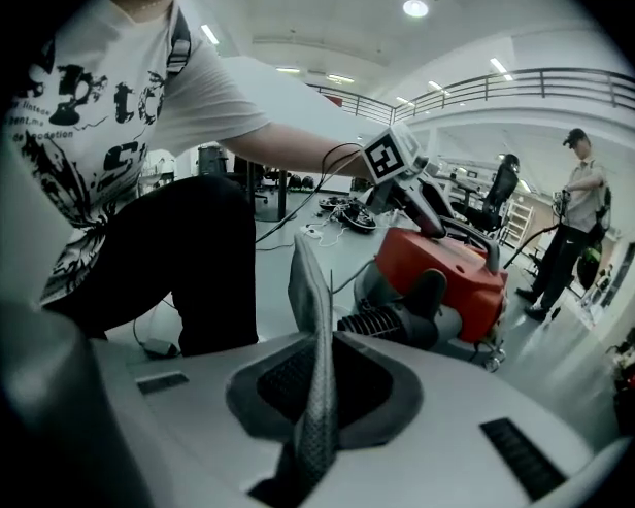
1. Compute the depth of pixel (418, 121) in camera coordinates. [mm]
about 3207mm
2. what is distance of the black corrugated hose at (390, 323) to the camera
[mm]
about 127mm
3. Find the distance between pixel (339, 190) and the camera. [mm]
about 4363mm
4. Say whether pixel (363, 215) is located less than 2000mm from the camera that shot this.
yes
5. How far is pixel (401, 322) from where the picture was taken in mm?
about 124mm
